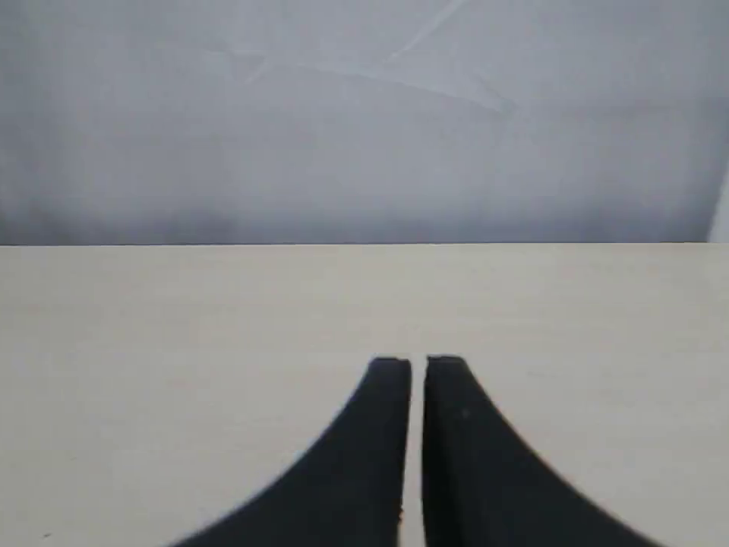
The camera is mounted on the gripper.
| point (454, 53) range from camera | 65.1 cm |
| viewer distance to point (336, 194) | 73.2 cm |
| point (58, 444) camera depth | 44.8 cm |
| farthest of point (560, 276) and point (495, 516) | Point (560, 276) |
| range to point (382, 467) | 7.9 cm |
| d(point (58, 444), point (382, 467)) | 42.6 cm |
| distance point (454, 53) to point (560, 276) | 23.8 cm |
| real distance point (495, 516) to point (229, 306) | 55.8 cm |
